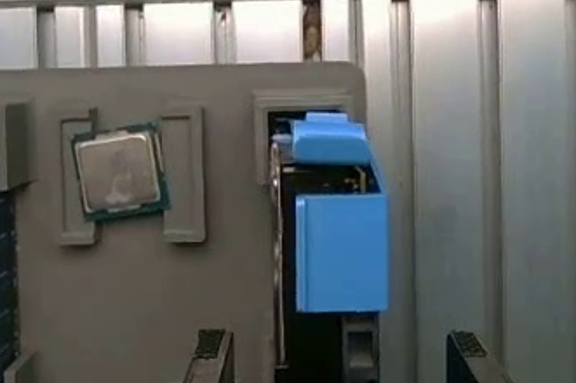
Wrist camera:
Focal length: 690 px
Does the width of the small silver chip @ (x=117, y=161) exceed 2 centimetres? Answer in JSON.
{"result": true}
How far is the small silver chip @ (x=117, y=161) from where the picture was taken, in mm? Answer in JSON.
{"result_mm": 290}
